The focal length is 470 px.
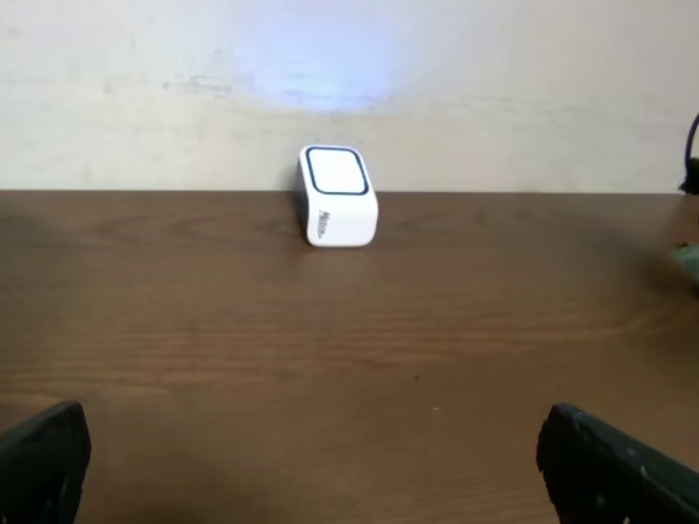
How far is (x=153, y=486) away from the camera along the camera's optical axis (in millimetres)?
308

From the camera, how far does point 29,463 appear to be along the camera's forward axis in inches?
3.00

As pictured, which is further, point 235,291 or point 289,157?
point 289,157

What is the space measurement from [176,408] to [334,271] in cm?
25.1

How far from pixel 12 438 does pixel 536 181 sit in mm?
875

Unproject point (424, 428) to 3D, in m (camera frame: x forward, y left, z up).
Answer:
(0.397, -0.061, -0.138)

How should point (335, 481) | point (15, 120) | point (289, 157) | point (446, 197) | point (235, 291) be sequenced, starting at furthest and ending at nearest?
point (446, 197) → point (289, 157) → point (15, 120) → point (235, 291) → point (335, 481)

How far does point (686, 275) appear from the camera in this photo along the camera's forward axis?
2.355 feet

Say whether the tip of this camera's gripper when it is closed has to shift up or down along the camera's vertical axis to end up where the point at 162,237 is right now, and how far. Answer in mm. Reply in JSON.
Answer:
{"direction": "up", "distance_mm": 63}

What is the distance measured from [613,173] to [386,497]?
78.3 centimetres

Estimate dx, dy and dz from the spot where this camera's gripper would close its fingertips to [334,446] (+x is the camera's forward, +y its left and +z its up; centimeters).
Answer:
(27.1, 0.3, -10.9)

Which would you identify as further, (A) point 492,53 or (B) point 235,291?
(A) point 492,53

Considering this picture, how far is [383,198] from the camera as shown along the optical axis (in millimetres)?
744

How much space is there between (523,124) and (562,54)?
10.8cm

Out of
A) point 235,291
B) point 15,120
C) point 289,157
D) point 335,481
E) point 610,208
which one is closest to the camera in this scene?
point 335,481

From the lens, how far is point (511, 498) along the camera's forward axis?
1.186ft

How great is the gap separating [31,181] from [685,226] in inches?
41.29

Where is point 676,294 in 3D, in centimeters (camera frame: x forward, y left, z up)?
(66.8, -43.7, -4.4)

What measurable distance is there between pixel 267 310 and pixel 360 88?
1.142 feet

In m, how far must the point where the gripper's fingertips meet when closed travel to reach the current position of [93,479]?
0.287

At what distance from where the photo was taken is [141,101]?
56.7 centimetres

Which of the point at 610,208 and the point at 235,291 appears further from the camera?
the point at 610,208

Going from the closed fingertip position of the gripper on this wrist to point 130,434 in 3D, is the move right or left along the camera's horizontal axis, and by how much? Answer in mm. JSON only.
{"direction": "left", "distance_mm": 153}

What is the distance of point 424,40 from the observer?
63.9cm

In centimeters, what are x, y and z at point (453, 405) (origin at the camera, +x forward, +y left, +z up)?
(42.5, -9.1, -12.7)

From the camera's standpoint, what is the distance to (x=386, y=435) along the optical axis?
0.384 metres

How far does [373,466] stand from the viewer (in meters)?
0.359
